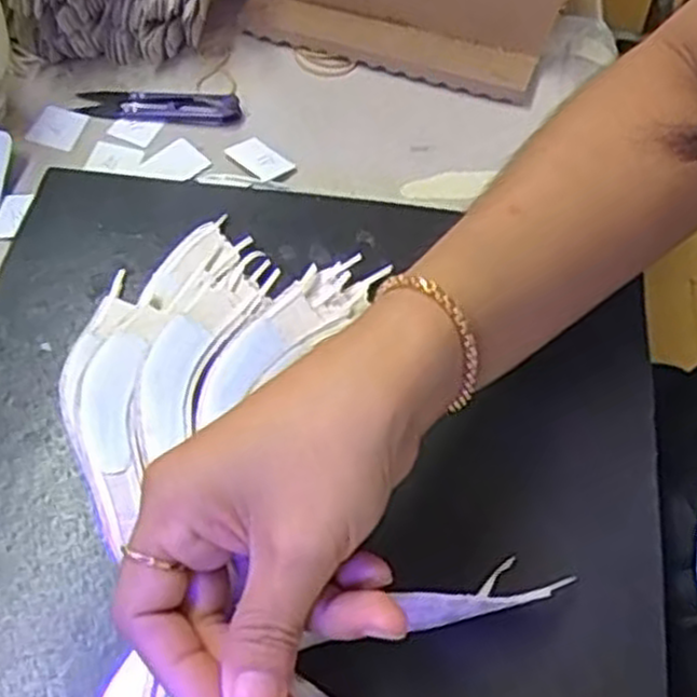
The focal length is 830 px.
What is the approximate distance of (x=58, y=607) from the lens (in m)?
0.309

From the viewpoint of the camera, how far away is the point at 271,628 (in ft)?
0.785

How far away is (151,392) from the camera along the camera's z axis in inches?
12.90

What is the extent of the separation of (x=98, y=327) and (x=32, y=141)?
16.3 cm

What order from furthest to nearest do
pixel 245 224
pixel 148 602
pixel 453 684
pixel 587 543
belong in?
1. pixel 245 224
2. pixel 587 543
3. pixel 453 684
4. pixel 148 602

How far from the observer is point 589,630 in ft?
1.046

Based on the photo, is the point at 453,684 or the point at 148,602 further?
the point at 453,684

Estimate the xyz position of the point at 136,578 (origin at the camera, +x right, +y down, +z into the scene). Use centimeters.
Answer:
(-6.3, 6.8, 24.0)

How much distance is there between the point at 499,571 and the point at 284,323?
0.428 feet

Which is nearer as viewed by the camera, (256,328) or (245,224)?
(256,328)

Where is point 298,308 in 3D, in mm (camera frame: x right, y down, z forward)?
(-23, -18, 363)

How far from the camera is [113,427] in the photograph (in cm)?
31.2

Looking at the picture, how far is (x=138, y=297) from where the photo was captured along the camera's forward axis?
380 millimetres

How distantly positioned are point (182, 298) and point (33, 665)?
0.162m

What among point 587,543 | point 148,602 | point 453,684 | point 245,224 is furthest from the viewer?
point 245,224

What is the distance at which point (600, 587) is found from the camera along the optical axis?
1.073ft

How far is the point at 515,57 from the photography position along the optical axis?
49.7 centimetres

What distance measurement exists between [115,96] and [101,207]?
10.6 cm

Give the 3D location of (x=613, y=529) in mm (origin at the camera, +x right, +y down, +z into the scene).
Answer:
(101, 69, 338)

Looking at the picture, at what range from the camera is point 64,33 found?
47.1 cm

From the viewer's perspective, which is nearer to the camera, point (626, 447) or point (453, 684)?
point (453, 684)

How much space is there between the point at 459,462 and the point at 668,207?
0.427 feet

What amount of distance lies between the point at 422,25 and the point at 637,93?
20.1cm
